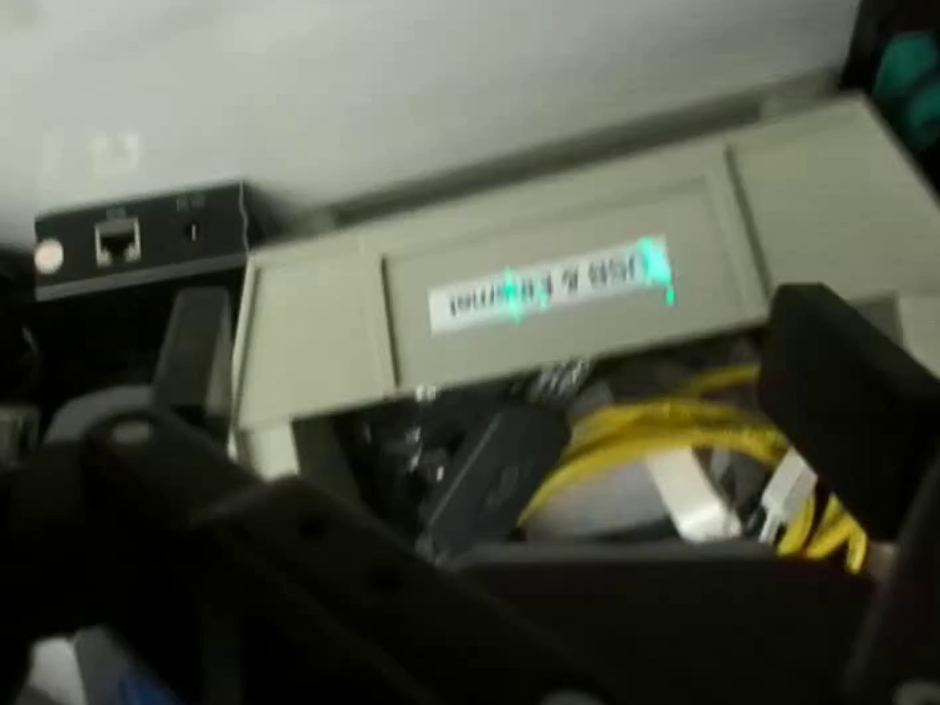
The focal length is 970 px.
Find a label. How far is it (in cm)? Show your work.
Location: (554, 288)
Edges: (428, 300), (671, 268)
Size in the image = √((671 - 428)² + (300 - 268)²) = 245 px
Physical size ≈ 7.2 cm
Depth = focal length · physical size / size in the image = 970 · 7.2 / 245 = 28.5 cm
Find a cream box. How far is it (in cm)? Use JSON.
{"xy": [317, 335], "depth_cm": 30.4}
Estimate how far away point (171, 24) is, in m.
0.264
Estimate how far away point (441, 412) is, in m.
0.336
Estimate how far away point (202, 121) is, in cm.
31.0
